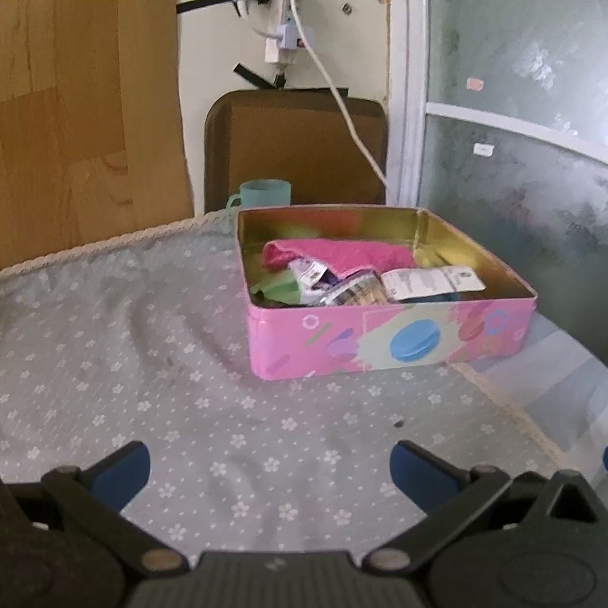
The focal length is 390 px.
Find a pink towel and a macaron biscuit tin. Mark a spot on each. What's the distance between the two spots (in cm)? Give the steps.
Pink towel: pixel (344, 257), depth ≈ 42.1 cm
Macaron biscuit tin: pixel (304, 341), depth ≈ 32.4 cm
Difference in the image plane ≈ 11.1 cm
Depth difference = 42.1 − 32.4 = 9.7 cm
Straight-line distance = √(difference in the image plane² + depth difference²) = √(11.1² + 9.7²) = 14.7 cm
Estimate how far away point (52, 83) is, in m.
0.356
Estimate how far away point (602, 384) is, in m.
0.331
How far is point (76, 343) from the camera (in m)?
0.400
